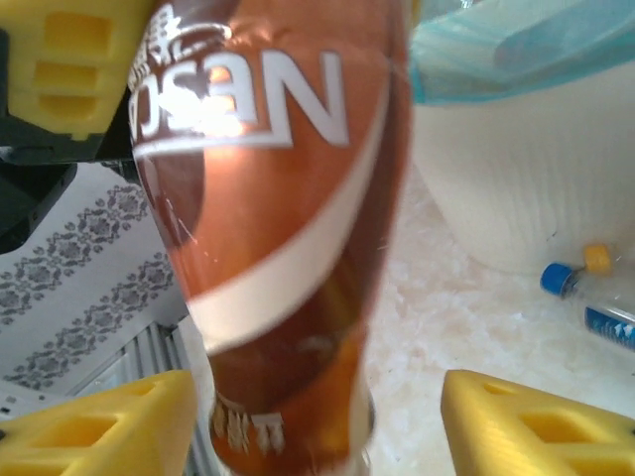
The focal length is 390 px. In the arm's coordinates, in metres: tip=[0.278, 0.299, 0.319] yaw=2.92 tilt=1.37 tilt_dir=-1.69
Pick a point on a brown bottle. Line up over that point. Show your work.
Brown bottle: at (278, 228)
Going straight down, the gripper lands at: (320, 389)
Gap right in the picture ~ 0.017 m (measured in the arm's xy plane; from this camera angle, the point appears left of the landing spot)
Gap up in the picture ~ -0.003 m
Picture right, in the arm's axes = (cos(yaw), sin(yaw)) = (cos(2.92), sin(2.92)) = (-0.976, 0.220)
Picture up, in the arm's axes = (-sin(yaw), cos(yaw)) = (-0.220, -0.976)
Move = gap right * picture right + gap up * picture up = 0.017 * (-0.976, 0.220) + (-0.003) * (-0.220, -0.976) = (-0.016, 0.007) m
New position = tip + move = (0.278, 0.299) + (-0.016, 0.007) = (0.262, 0.306) m
Distance to move = sqrt((-0.016)**2 + 0.007**2) = 0.017 m
Lined up to begin with (within 0.02 m)? 0.017 < 0.02, so yes
